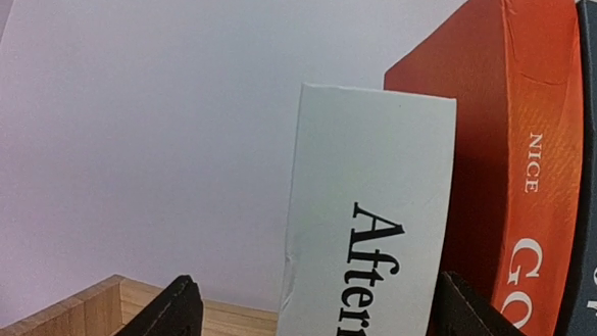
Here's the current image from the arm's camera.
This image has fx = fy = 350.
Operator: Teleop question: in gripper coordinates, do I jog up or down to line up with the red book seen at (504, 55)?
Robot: up
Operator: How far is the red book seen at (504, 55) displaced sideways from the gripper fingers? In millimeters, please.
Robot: right by 62
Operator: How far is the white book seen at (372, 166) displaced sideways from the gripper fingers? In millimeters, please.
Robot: right by 15
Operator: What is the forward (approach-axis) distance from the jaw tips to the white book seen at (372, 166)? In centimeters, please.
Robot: 1.3
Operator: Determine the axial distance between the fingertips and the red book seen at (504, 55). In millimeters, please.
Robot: 40
